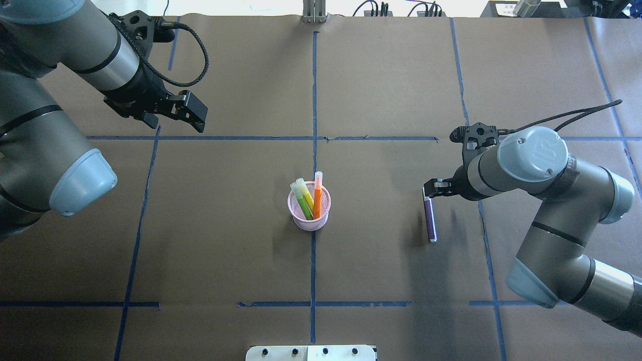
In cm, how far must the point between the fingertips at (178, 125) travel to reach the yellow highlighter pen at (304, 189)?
27.8
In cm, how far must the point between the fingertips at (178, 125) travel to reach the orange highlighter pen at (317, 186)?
29.5
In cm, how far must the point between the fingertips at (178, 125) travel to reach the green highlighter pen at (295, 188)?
25.5
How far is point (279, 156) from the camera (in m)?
0.878
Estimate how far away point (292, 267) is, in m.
0.783
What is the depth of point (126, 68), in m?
0.446
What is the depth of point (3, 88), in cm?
35.9
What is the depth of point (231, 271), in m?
0.785
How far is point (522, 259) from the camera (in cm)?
52.7
